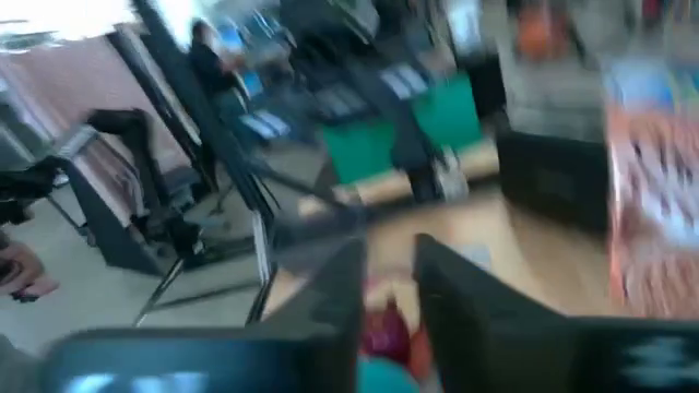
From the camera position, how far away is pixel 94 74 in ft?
9.705

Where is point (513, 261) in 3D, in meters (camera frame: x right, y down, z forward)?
(0.258, 0.104, 0.553)

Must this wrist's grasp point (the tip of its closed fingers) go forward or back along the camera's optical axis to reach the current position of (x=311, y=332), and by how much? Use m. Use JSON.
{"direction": "back", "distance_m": 0.054}

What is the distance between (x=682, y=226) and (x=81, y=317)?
12.532ft

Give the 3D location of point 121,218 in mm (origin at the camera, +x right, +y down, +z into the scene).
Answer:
(-1765, 186, 2738)

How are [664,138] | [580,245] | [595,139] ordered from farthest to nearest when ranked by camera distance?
[580,245]
[595,139]
[664,138]

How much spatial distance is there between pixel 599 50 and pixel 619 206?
3405mm

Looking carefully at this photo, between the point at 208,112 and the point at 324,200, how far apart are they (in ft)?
0.975

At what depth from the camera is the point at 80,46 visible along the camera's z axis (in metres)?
2.906

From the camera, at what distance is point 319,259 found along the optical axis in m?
0.684

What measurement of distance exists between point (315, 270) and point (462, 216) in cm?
30.9

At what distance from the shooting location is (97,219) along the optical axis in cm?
305.4

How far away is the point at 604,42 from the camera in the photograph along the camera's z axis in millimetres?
3021

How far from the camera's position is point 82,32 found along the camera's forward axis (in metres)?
3.271

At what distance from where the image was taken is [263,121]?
14.05 inches

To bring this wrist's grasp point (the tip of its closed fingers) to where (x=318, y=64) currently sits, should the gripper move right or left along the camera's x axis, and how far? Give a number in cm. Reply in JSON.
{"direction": "left", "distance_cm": 4.0}

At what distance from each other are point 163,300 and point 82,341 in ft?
10.462

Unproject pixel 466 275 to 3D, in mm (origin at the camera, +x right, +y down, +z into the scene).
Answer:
(25, 17, 75)

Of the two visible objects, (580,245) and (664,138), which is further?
(580,245)

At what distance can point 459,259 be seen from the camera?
0.281 feet

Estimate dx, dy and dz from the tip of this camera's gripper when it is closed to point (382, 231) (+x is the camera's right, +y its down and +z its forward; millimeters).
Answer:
(61, 59, 639)

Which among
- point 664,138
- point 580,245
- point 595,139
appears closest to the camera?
point 664,138

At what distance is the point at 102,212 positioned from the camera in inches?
115.30

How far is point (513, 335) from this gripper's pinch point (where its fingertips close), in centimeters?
5.8

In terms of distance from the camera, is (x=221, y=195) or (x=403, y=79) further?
(x=221, y=195)

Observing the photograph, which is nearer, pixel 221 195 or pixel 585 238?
pixel 585 238

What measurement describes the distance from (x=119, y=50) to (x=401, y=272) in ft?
12.280
